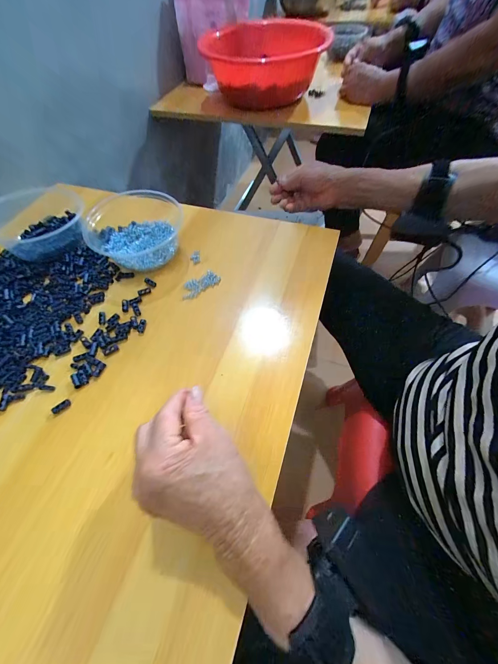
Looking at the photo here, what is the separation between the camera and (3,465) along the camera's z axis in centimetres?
26.1

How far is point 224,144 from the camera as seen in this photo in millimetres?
1046

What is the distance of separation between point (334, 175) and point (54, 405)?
1.631 feet

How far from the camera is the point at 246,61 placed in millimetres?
555

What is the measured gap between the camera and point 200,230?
42.4 cm

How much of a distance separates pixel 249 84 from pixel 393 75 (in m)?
0.35

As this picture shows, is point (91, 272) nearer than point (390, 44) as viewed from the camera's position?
Yes

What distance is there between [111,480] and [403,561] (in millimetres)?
345

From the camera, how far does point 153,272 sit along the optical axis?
38.1cm

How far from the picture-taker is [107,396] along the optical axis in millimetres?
294

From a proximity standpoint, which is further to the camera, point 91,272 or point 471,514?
point 91,272

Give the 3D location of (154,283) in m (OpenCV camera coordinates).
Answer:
(-0.141, -0.073, 0.378)

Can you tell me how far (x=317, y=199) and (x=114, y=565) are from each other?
0.52 meters

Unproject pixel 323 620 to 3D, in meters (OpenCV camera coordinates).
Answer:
(0.047, 0.183, 0.160)

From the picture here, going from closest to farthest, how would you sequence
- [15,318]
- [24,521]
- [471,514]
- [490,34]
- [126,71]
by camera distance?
1. [471,514]
2. [24,521]
3. [15,318]
4. [490,34]
5. [126,71]

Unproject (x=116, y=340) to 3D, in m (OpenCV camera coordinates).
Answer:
(-0.172, 0.011, 0.326)

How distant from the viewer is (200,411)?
0.725ft

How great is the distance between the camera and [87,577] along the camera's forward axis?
0.679 feet

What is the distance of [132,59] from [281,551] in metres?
1.32

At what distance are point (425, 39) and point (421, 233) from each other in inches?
28.33

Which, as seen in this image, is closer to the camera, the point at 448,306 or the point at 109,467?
the point at 109,467

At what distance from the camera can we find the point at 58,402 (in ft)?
0.96

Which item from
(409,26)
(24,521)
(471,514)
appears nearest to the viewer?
(471,514)
